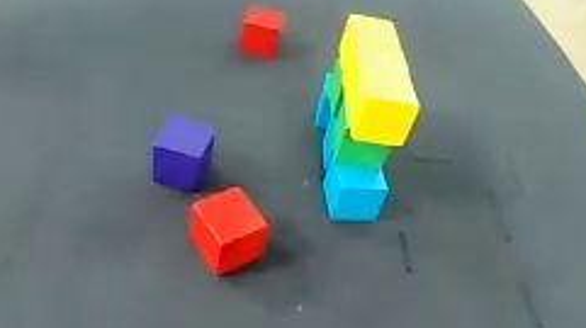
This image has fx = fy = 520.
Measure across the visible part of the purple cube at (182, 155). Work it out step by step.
Real size ≈ 4.3 cm
Edge pixels: (175, 187), (192, 119)
Apparent size = √((192 - 175)² + (187 - 119)²) = 70 px
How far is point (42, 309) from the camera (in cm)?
23.8
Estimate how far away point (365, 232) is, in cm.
31.9
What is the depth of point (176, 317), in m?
0.254
